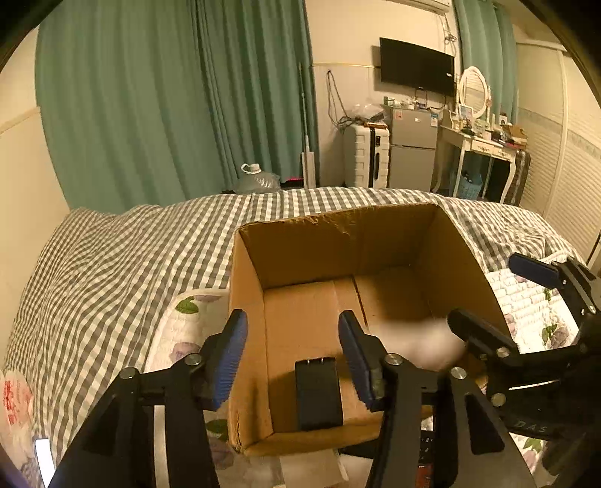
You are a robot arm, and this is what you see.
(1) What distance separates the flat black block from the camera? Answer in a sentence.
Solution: The image puts the flat black block at a depth of 175 mm.
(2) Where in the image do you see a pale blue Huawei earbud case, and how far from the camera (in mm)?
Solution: No pale blue Huawei earbud case in view, so I can't say.
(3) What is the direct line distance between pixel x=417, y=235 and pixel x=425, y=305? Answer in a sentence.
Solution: The actual distance between pixel x=417, y=235 and pixel x=425, y=305 is close to 89 mm.
